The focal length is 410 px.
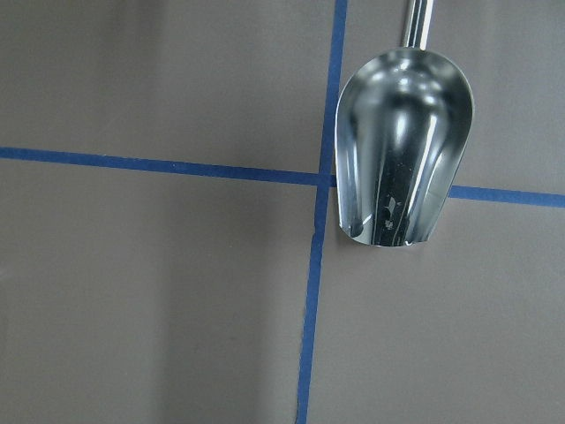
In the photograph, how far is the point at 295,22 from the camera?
33.9 cm

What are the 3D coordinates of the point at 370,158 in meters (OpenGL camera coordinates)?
(0.065, 0.039, -0.305)

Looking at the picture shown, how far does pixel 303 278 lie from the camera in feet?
1.110

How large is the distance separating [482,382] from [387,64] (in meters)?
0.259

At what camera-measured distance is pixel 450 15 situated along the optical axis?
32.9cm

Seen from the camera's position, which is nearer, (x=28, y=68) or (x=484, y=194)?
(x=484, y=194)

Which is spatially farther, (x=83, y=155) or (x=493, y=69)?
(x=83, y=155)

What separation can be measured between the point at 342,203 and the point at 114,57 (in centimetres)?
23.1

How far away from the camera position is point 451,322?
12.99 inches

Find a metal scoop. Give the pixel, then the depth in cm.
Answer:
(402, 150), 29.9 cm

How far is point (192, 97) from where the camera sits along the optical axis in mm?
345

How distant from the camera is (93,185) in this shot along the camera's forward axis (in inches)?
13.82

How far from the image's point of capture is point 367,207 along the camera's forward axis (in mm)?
313

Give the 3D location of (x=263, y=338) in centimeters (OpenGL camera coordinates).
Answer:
(-1.7, -10.7, -34.1)

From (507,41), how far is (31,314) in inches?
18.10

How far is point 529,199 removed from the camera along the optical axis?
1.069 ft

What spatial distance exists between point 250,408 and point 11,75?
0.354 m
